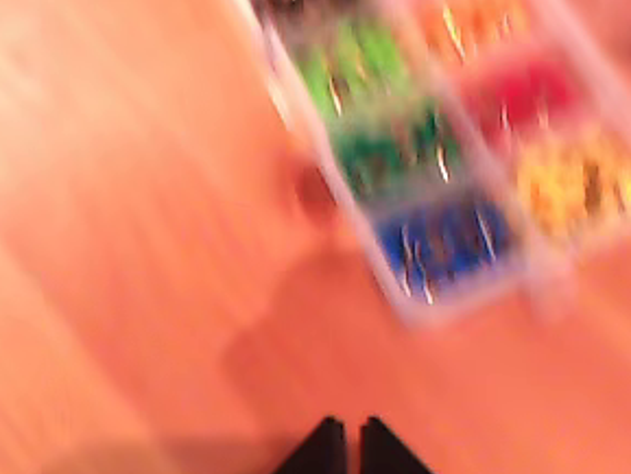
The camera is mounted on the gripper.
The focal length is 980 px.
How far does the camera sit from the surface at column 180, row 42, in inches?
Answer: approximately 10.0 inches
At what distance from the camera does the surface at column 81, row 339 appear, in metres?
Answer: approximately 0.221 metres
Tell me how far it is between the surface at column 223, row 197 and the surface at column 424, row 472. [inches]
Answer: approximately 5.1 inches
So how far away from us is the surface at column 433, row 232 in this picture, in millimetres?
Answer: approximately 213 millimetres
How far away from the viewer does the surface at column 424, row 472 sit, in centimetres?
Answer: approximately 11.3 centimetres
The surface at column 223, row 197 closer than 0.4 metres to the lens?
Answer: yes
